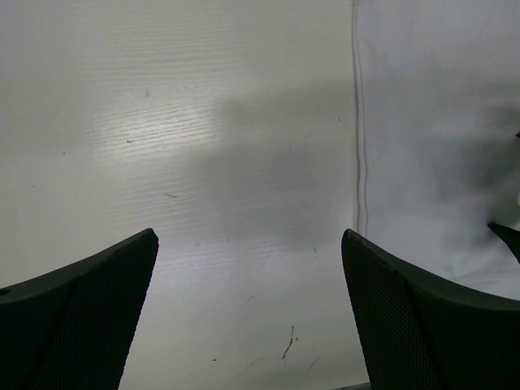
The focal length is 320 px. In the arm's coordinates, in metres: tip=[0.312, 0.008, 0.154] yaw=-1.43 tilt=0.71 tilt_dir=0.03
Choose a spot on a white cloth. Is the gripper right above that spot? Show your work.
White cloth: at (437, 62)
Going straight down, the gripper lands at: (238, 188)
Error right in the image ≈ 0.177 m
Error up in the image ≈ 0.112 m
Image right, in the arm's axes = (cos(yaw), sin(yaw)) = (cos(-1.43), sin(-1.43)) = (0.140, -0.990)
Image up, in the arm's axes = (-sin(yaw), cos(yaw)) = (0.990, 0.140)
Move = error right × image right + error up × image up = 0.177 × (0.140, -0.990) + 0.112 × (0.990, 0.140) = (0.136, -0.160) m
Goal = tip + move = (0.312, 0.008) + (0.136, -0.160) = (0.448, -0.152) m
Length of the move = √(0.136² + (-0.160)²) = 0.210 m
Lined up (within 0.02 m)? 0.210 ≥ 0.02, so no
